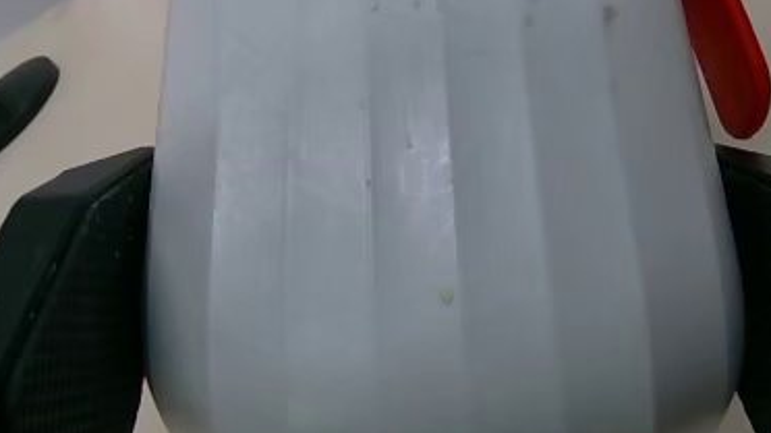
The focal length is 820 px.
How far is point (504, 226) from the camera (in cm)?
7.1
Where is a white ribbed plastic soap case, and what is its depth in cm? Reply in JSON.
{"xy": [438, 168], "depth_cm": 7.4}
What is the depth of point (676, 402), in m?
0.070
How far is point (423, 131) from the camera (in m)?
0.076
